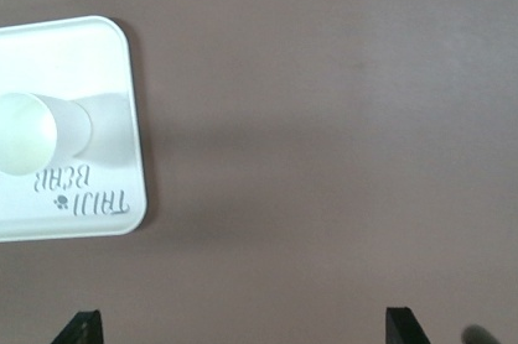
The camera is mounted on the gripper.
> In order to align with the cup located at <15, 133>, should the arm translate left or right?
left
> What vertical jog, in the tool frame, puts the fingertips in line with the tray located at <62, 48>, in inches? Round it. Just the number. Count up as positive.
+5
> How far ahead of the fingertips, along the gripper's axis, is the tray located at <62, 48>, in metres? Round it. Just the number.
0.34
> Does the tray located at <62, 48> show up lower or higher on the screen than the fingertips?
higher
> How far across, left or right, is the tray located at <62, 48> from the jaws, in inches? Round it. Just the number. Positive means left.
+8
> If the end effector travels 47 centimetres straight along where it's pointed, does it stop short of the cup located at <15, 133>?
no
